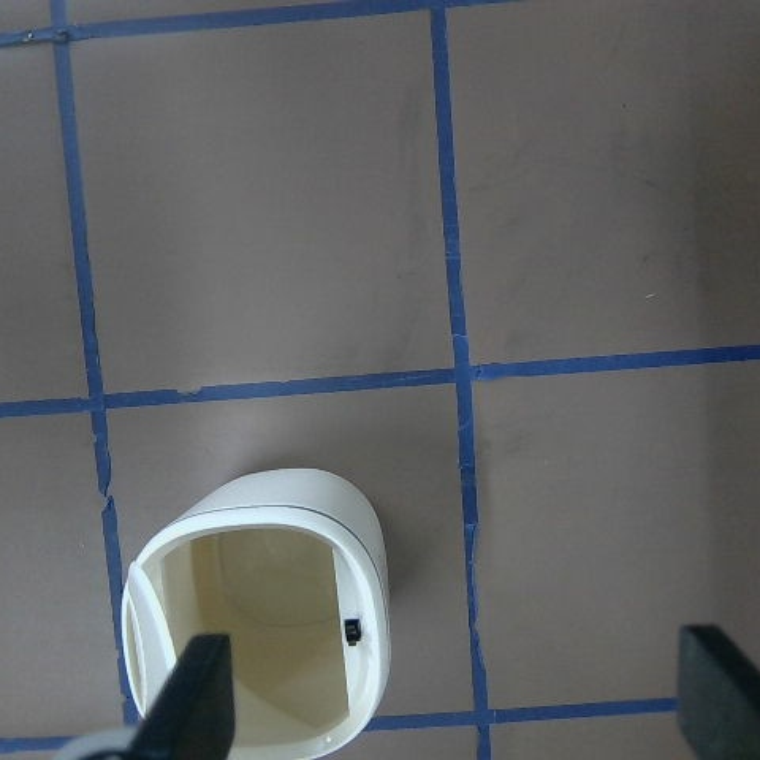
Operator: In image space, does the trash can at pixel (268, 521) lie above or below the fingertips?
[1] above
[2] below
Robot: [1] above
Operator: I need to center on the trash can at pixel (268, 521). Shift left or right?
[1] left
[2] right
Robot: [1] left
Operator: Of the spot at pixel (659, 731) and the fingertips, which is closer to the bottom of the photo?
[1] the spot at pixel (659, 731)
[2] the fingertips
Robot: [1] the spot at pixel (659, 731)
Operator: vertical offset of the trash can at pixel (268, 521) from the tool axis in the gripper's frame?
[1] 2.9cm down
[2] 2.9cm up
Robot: [1] 2.9cm down
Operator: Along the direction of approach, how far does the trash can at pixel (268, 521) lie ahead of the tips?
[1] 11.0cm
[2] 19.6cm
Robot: [2] 19.6cm
